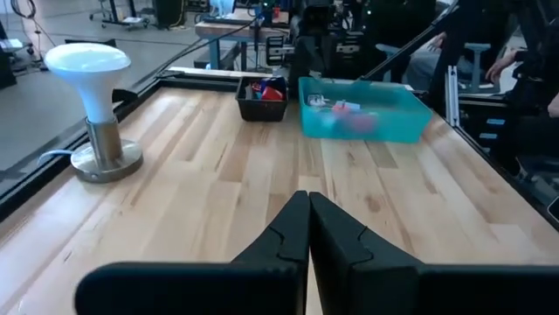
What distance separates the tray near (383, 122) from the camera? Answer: 22.3 in
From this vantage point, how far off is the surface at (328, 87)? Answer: 28.3 in
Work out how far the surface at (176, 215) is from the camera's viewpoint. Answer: 14.8 in
